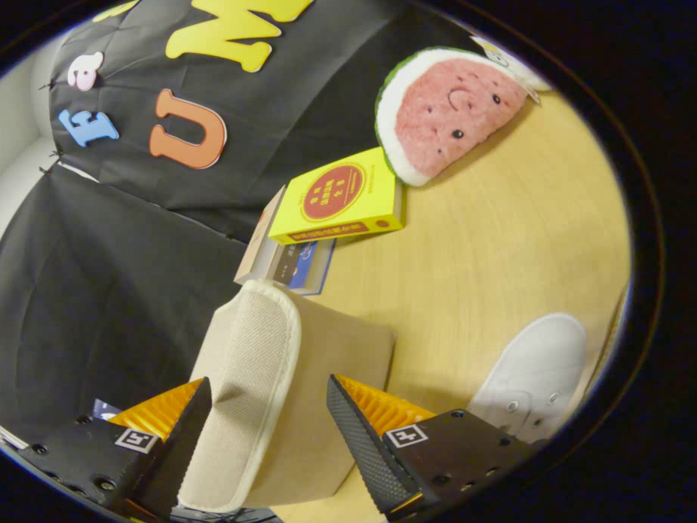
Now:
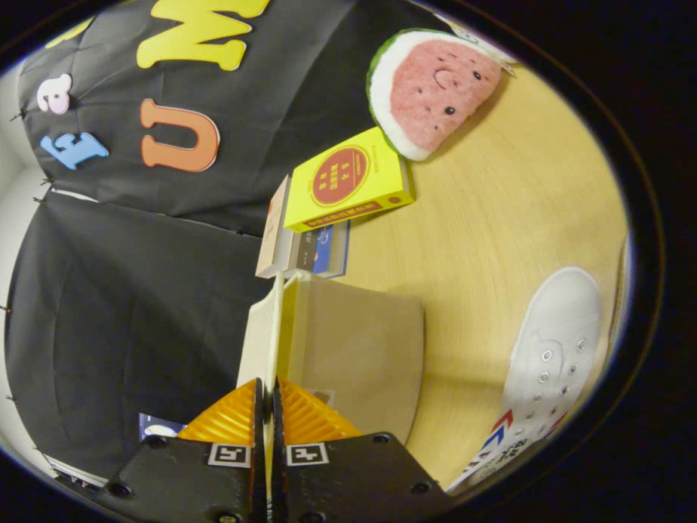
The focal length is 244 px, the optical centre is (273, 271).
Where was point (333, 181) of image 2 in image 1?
[325, 197]
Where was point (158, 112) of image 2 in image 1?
[174, 103]
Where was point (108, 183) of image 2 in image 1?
[112, 165]
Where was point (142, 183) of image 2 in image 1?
[144, 171]
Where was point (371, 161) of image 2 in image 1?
[367, 180]
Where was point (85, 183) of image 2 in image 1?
[91, 161]
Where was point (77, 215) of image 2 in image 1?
[76, 191]
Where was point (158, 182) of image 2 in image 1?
[160, 172]
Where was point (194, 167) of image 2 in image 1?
[196, 164]
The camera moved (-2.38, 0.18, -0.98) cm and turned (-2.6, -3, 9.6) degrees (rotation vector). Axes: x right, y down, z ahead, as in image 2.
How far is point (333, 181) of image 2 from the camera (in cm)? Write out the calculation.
Match in image 1: (325, 197)
Lens distortion: too large to triangulate
Depth ≈ 41.3 cm
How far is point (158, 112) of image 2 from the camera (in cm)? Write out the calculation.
Match in image 1: (174, 103)
Lens distortion: too large to triangulate
Depth ≈ 52.0 cm
